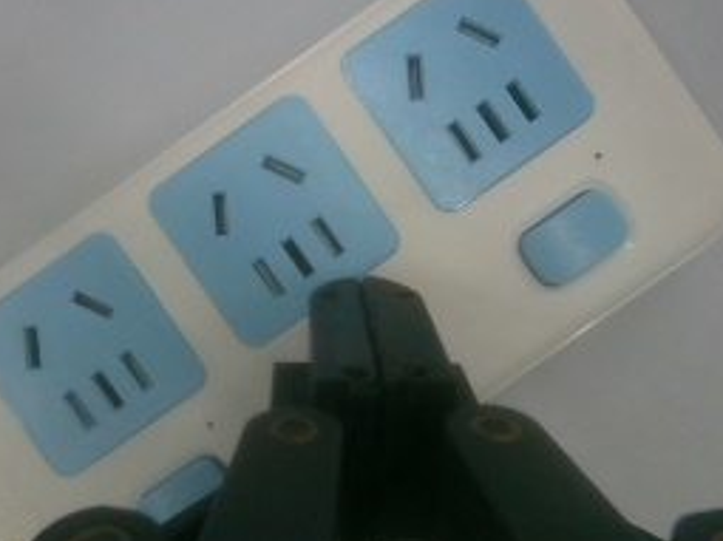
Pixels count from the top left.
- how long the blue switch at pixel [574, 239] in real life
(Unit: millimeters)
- Roughly 19mm at its longest.
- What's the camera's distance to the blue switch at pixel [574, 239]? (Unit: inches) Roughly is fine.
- Looks like 4in.
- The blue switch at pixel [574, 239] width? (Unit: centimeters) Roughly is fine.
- 1cm
